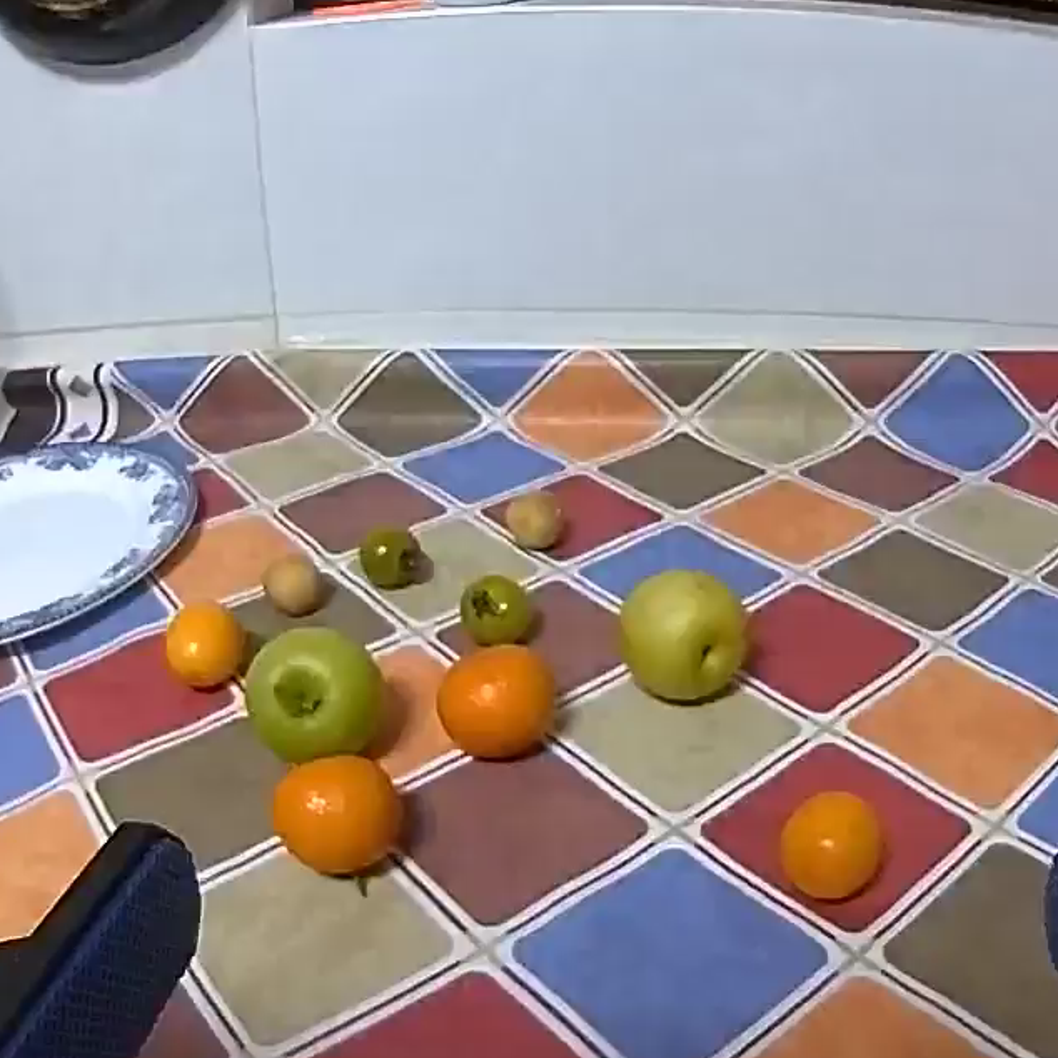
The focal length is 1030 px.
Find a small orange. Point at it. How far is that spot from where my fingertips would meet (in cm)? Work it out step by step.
Where the fingertips would meet: at (630, 808), depth ~ 12.9 cm
Small orange: at (501, 688), depth ~ 34.4 cm
Ahead = object depth - fingertip depth = 34.4 - 12.9 = 21.5 cm
Right of the fingertips ~ -4.2 cm
Down from the fingertips ~ 1.9 cm
Straight-line distance = sqrt(ahead**2 + right**2 + down**2) = sqrt(21.5**2 + (-4.2)**2 + 1.9**2) = 22.0 cm
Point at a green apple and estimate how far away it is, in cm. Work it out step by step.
Position in the image: (676, 628)
Edges: (684, 569), (684, 701)
Size in pixels = 701 - 569 = 132 px
Physical size ~ 4.8 cm
Depth = focal length * physical size / size in pixels = 1030 * 4.8 / 132 = 37.5 cm
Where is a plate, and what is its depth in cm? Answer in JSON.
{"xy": [19, 544], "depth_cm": 47.9}
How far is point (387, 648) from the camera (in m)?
0.414
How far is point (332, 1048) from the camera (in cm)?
24.7
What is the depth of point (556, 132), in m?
0.559
